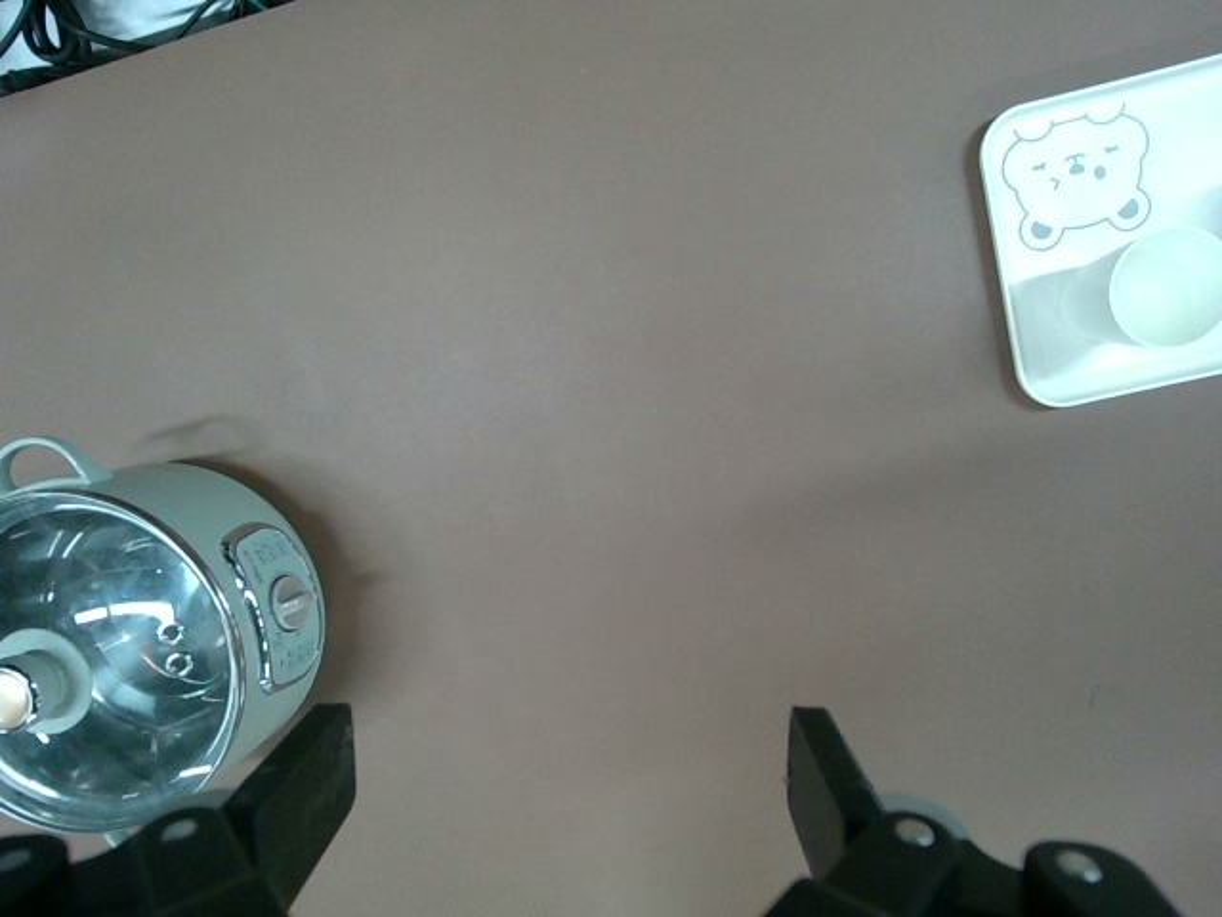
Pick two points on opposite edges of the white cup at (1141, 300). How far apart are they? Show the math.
Actual span ~ 6.6 cm
Opposite edges: (1141, 239), (1141, 344)
Span in pixels = 344 - 239 = 105 px
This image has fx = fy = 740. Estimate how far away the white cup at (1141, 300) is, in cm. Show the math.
Depth = focal length * actual span / span in pixels = 740 * 6.6 / 105 = 46.5 cm
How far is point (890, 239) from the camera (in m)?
0.56
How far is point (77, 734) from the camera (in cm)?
54.6
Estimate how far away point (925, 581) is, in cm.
58.2
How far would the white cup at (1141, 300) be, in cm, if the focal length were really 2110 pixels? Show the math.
Depth = focal length * actual span / span in pixels = 2110 * 6.6 / 105 = 132.6 cm
